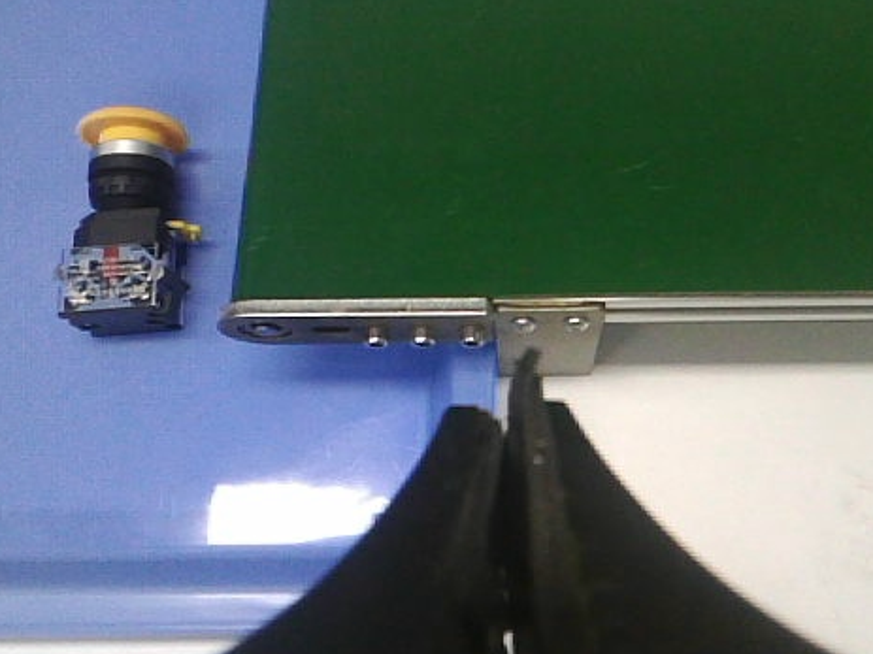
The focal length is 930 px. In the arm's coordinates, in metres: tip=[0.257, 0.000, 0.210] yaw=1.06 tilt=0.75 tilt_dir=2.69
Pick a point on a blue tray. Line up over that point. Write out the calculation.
Blue tray: pixel (161, 483)
Where the gripper would land: (515, 594)
Gap right in the picture ~ -0.121 m
Gap up in the picture ~ 0.033 m
Picture right, in the arm's axes = (cos(yaw), sin(yaw)) = (cos(1.06), sin(1.06)) = (0.489, 0.872)
Picture up, in the arm's axes = (-sin(yaw), cos(yaw)) = (-0.872, 0.489)
Move = gap right * picture right + gap up * picture up = -0.121 * (0.489, 0.872) + 0.033 * (-0.872, 0.489) = (-0.088, -0.089) m
Target = tip + move = (0.257, 0.000) + (-0.088, -0.089) = (0.169, -0.089) m
Distance to move = sqrt((-0.088)**2 + (-0.089)**2) = 0.125 m
Lined up already (within 0.02 m)? 0.125 >= 0.02, so no
